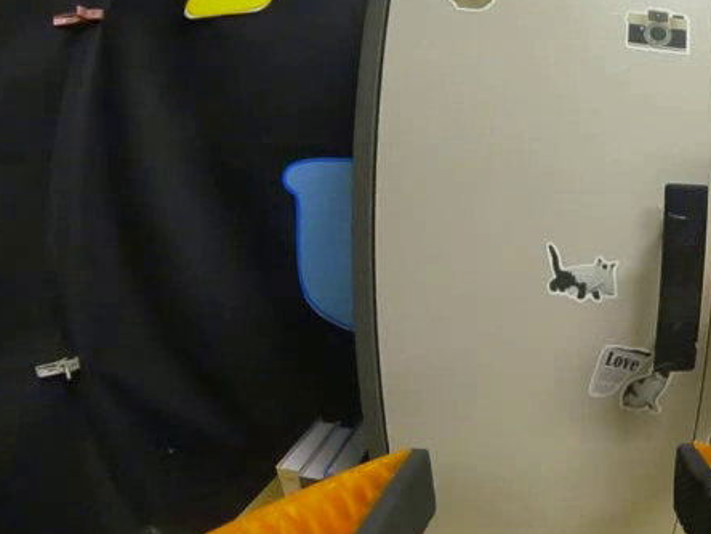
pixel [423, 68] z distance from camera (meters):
0.346
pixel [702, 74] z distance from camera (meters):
0.277
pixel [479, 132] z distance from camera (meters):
0.342
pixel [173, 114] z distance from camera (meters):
0.862
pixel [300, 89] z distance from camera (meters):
0.787
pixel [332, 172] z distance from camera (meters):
0.777
